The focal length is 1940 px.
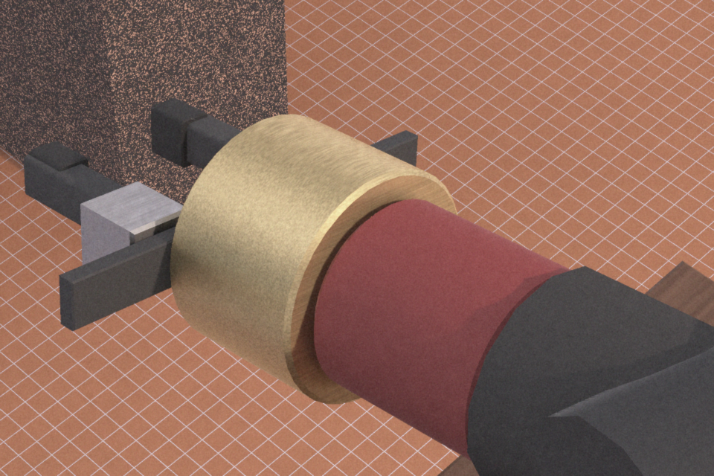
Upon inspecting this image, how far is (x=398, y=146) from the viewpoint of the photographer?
58.7cm

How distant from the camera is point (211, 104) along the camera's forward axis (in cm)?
185.2

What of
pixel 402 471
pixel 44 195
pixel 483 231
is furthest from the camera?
pixel 402 471

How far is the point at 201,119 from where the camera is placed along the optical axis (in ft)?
1.96

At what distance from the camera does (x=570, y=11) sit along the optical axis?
2123 millimetres

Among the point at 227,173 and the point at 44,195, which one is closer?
the point at 227,173

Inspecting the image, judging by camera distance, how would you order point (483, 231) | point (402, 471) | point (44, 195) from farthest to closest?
point (402, 471) > point (44, 195) > point (483, 231)

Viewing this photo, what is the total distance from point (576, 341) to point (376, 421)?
1306 millimetres

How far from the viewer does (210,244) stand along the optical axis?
518mm

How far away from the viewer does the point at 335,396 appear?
1.734 ft

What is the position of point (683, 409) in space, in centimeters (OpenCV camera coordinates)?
(7.1, 3.7, 41.9)

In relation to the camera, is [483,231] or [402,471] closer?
[483,231]

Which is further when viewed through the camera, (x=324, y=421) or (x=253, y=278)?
(x=324, y=421)

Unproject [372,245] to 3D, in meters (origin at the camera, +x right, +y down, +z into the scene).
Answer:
(0.004, 0.002, 0.498)

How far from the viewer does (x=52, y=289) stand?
1856 mm

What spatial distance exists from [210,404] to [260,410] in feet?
0.15

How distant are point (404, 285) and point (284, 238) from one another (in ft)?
0.12

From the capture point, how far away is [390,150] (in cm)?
58.4

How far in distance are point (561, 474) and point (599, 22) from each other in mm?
1704

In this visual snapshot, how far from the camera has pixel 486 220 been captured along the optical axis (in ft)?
6.29

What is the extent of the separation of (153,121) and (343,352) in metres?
0.14

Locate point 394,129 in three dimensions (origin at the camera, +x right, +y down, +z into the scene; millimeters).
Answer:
(39, -112, 2002)
